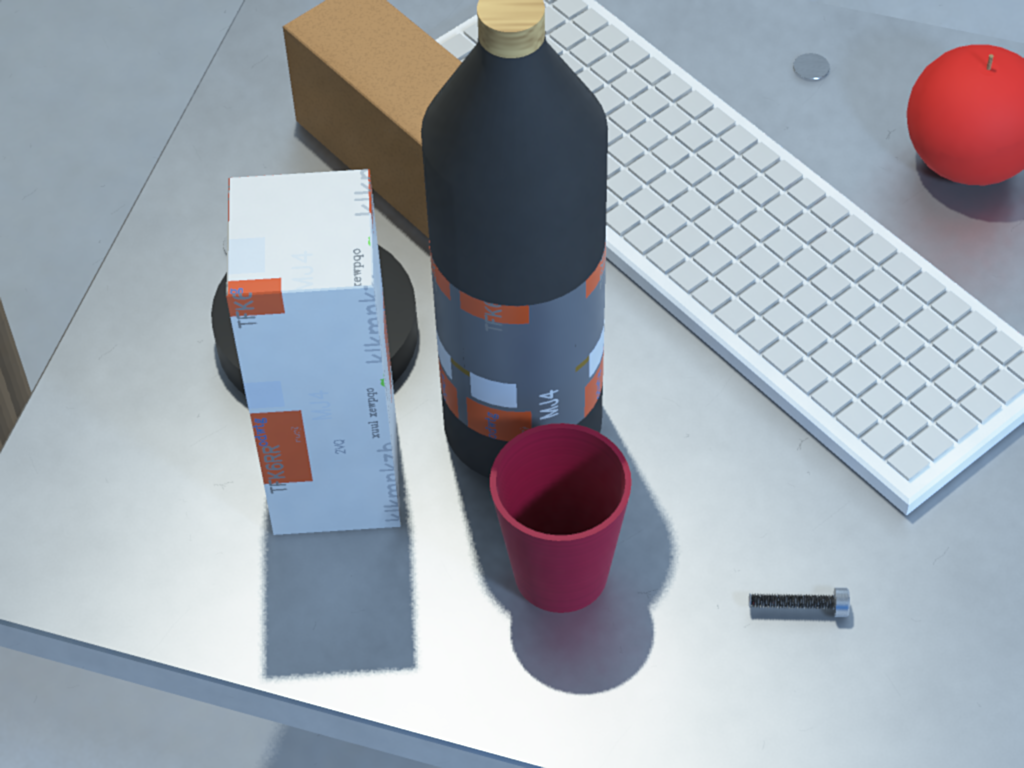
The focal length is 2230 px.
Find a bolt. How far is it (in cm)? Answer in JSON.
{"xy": [806, 601], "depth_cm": 114.7}
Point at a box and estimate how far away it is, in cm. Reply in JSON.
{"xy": [314, 348], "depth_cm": 106.1}
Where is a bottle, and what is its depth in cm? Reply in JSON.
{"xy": [516, 237], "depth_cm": 104.0}
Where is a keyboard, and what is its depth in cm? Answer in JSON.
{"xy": [787, 271], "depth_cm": 126.8}
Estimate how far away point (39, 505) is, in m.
1.204
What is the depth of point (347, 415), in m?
1.106
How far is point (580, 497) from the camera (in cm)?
115.7
